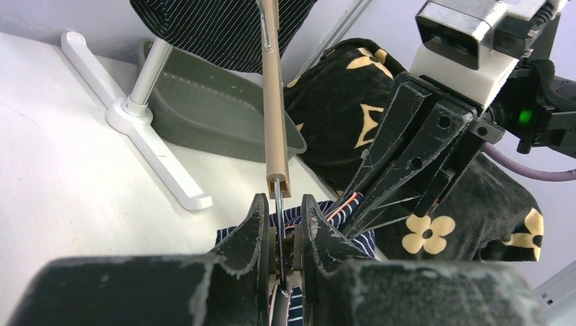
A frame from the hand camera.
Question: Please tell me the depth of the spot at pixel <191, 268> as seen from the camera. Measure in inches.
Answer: 1.3

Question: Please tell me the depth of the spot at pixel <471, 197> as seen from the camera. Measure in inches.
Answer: 23.3

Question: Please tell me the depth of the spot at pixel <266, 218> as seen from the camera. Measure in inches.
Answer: 4.4

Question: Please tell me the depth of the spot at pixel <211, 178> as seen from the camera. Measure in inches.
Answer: 18.5

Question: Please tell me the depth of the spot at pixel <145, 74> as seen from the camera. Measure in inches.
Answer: 15.4

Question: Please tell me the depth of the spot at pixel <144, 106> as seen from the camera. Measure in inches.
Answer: 16.5

